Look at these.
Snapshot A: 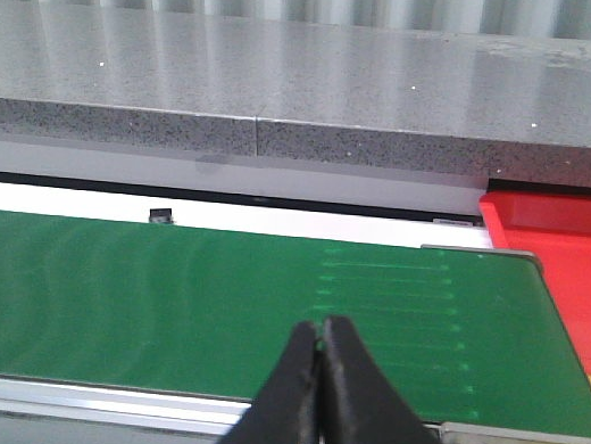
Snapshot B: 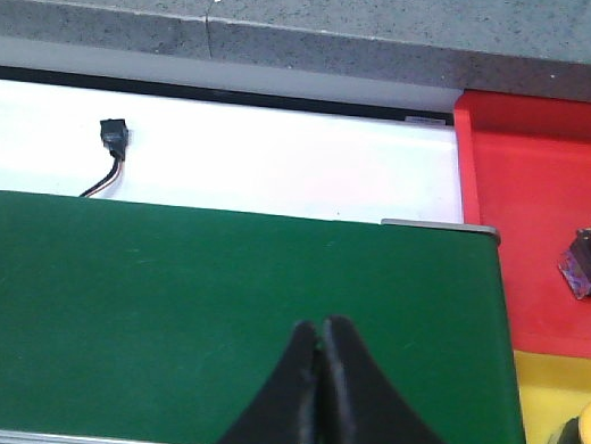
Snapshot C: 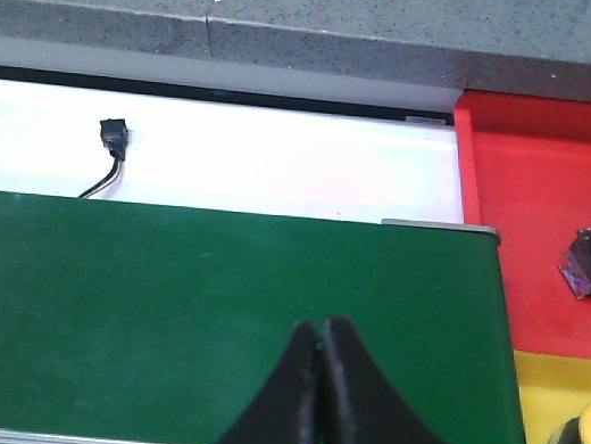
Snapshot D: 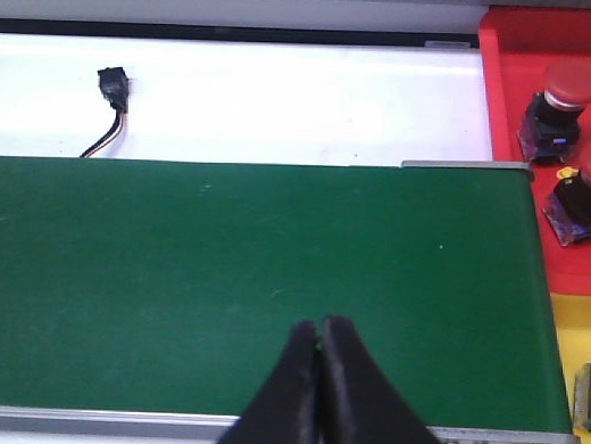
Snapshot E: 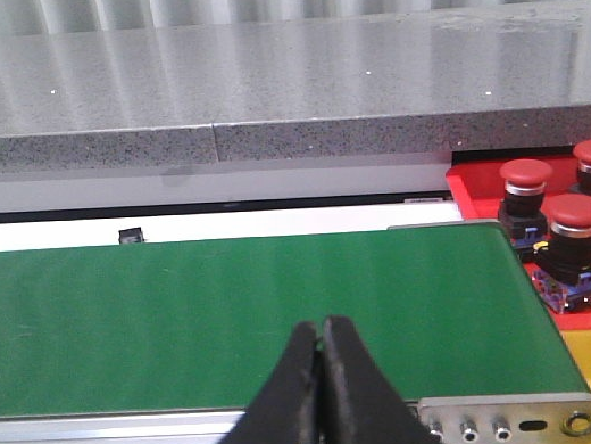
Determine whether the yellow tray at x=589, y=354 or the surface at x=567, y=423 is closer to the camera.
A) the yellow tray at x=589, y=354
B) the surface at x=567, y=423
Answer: B) the surface at x=567, y=423
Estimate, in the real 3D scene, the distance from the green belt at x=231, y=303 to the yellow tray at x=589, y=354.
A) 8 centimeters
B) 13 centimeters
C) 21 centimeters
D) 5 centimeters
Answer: C) 21 centimeters
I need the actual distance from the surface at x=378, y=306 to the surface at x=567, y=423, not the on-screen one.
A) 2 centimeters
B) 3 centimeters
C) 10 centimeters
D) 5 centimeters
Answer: C) 10 centimeters
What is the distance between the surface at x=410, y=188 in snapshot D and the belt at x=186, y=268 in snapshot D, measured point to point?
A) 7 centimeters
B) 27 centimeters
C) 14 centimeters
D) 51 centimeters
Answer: C) 14 centimeters
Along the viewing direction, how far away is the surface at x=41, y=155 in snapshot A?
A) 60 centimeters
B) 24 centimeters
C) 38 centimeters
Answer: A) 60 centimeters
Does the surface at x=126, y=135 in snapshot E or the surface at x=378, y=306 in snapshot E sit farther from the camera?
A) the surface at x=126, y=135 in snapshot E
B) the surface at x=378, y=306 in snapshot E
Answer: A) the surface at x=126, y=135 in snapshot E
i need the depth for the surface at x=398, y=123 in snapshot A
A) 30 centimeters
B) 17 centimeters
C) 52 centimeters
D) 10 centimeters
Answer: C) 52 centimeters
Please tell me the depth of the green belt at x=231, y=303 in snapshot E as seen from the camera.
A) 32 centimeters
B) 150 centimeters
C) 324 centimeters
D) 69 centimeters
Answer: A) 32 centimeters
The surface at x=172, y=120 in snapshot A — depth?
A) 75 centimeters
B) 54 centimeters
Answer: B) 54 centimeters
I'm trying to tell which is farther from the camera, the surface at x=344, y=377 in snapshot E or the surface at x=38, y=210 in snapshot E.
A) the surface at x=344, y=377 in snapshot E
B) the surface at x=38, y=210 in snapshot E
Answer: B) the surface at x=38, y=210 in snapshot E
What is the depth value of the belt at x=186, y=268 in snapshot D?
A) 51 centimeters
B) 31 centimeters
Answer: B) 31 centimeters
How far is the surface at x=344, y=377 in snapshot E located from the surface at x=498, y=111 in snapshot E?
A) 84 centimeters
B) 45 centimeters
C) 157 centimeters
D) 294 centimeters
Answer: B) 45 centimeters
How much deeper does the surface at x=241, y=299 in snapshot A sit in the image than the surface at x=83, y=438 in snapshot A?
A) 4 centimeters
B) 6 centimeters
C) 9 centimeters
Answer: A) 4 centimeters
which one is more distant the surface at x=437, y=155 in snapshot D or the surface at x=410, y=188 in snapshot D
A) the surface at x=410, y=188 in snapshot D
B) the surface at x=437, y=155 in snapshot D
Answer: B) the surface at x=437, y=155 in snapshot D
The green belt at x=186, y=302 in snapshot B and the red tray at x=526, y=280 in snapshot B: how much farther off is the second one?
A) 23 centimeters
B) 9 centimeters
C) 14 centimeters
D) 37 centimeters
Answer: B) 9 centimeters
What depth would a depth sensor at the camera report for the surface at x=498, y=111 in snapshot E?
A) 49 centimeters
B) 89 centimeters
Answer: A) 49 centimeters
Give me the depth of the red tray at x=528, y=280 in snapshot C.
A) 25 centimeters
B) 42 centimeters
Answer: B) 42 centimeters
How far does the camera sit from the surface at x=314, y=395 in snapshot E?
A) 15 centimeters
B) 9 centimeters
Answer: B) 9 centimeters
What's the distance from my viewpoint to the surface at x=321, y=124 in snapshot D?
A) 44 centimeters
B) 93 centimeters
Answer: A) 44 centimeters
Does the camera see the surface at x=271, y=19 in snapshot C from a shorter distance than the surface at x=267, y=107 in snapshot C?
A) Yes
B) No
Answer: A) Yes
